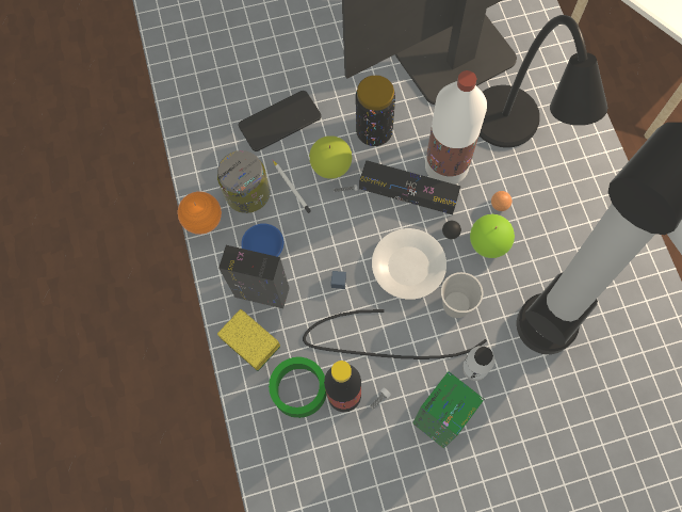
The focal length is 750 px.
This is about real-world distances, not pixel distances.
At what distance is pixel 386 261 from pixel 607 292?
1.387 feet

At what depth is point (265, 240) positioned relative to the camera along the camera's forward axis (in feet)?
4.762

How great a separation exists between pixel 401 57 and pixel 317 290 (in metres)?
0.534

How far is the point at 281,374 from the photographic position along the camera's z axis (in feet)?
4.413

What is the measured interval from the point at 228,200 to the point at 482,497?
70.7cm

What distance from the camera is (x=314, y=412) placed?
1338mm

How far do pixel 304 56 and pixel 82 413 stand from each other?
118.6 cm

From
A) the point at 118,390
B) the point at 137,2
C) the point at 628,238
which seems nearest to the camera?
the point at 628,238

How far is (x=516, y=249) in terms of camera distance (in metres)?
1.436

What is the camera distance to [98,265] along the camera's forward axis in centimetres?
226.2

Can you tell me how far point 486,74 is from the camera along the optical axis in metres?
1.556

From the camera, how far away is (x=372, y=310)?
1397mm

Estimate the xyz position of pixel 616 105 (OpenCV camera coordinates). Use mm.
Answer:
(890, -488, 2400)

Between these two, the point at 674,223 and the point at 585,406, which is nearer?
the point at 674,223

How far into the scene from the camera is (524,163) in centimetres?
149.7

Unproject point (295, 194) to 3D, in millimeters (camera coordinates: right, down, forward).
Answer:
(-88, -120, 1479)

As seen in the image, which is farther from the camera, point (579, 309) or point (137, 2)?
point (137, 2)
